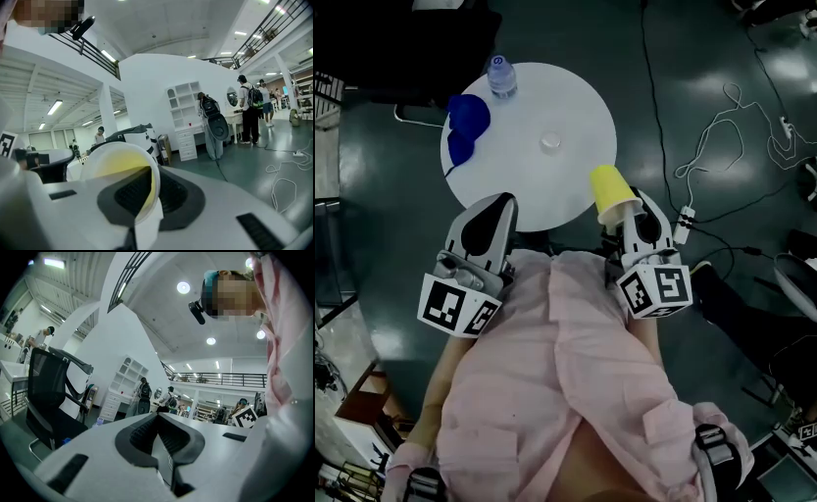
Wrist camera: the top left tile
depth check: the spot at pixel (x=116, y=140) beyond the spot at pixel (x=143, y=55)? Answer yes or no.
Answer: No
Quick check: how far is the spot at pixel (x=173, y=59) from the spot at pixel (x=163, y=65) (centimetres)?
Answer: ~35 cm
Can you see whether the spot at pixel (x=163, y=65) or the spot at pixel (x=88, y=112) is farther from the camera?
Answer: The spot at pixel (x=88, y=112)
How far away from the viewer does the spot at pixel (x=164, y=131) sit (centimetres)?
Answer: ~245 cm
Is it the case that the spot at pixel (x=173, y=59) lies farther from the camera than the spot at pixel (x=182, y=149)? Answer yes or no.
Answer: Yes
